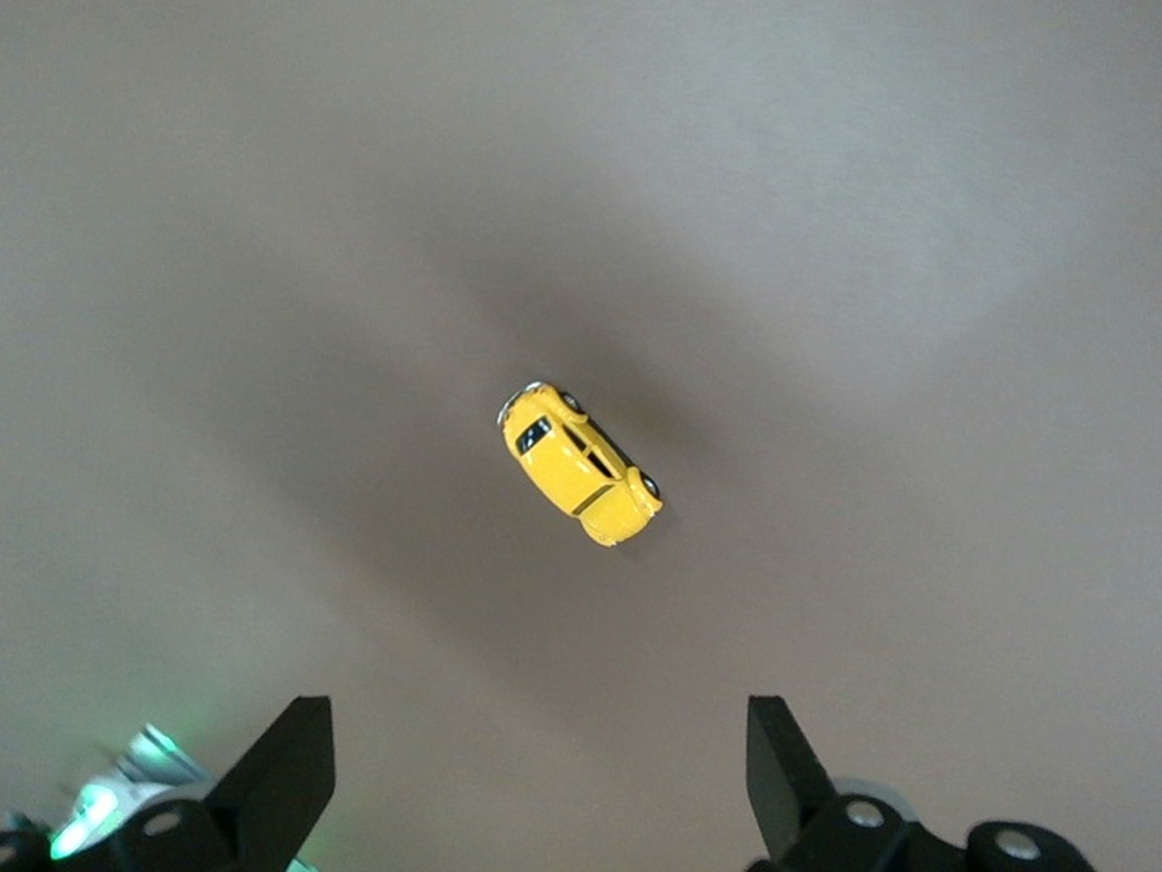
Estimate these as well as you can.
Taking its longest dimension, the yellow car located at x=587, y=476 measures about 10.7 cm.
